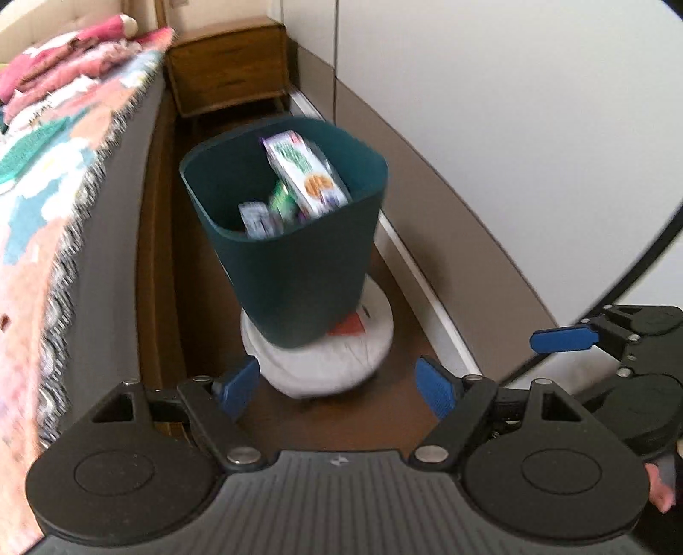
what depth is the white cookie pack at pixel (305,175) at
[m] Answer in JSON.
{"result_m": 0.416}
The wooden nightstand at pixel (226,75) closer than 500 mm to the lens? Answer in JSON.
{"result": false}
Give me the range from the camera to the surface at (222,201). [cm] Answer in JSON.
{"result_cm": 45.8}
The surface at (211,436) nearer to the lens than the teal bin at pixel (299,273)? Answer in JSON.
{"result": true}
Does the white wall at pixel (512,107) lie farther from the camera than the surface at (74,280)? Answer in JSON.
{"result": true}
